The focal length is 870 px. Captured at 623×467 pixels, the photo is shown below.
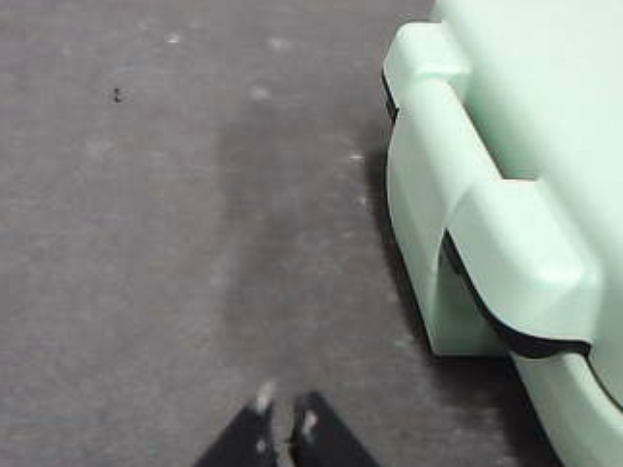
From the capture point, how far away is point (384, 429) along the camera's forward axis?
0.930ft

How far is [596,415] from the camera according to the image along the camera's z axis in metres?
0.237

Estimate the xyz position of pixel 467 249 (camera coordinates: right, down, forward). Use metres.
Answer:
(0.046, 0.005, 0.259)

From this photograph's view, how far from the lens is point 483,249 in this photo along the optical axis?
0.821 feet

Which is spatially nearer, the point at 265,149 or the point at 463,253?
the point at 463,253

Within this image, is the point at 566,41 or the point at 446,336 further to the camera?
the point at 566,41

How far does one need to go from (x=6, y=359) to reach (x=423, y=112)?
0.546ft

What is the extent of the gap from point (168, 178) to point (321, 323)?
0.114 metres

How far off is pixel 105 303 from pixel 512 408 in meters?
0.148

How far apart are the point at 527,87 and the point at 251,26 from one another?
11.45 inches

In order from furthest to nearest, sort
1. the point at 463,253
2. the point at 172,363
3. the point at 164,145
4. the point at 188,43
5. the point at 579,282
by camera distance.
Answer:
1. the point at 188,43
2. the point at 164,145
3. the point at 172,363
4. the point at 463,253
5. the point at 579,282

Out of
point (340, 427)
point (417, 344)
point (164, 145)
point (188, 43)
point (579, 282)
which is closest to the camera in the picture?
point (340, 427)

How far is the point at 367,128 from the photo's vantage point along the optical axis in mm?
453

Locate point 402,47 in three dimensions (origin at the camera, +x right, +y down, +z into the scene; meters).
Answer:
(0.036, -0.074, 0.347)

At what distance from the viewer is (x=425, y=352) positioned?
0.316 meters

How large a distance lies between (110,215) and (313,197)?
0.294ft

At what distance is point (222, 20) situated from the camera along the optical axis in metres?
0.555

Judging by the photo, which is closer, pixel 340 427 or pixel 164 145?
pixel 340 427

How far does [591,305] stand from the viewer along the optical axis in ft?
0.766

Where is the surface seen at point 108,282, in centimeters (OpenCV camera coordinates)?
(-7.6, 1.9, 32.8)

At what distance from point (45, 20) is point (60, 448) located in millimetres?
336

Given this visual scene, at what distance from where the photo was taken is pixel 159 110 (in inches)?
17.52

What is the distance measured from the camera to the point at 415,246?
1.038 feet
